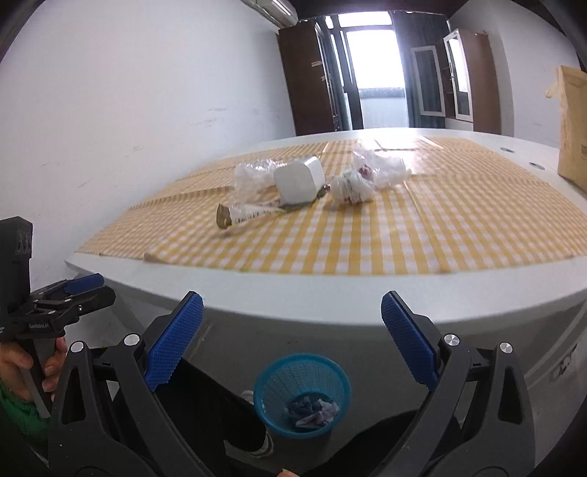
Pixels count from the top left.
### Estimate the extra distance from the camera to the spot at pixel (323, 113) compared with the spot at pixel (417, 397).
1.70 metres

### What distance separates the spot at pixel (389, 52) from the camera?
2.45 metres

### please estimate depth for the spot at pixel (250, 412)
0.49 metres

